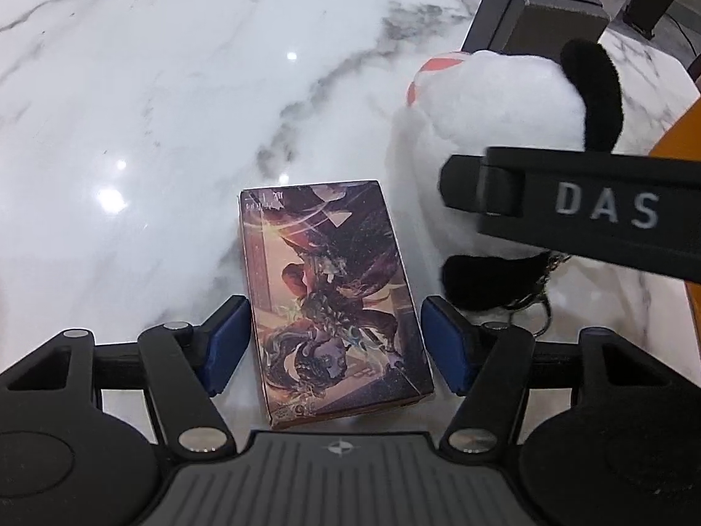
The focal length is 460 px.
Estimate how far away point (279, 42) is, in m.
0.259
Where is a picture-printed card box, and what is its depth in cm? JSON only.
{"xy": [332, 296], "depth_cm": 14.4}
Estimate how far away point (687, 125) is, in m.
0.230
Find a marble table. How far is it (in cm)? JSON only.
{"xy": [92, 80], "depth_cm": 22.0}
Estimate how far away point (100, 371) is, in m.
0.086
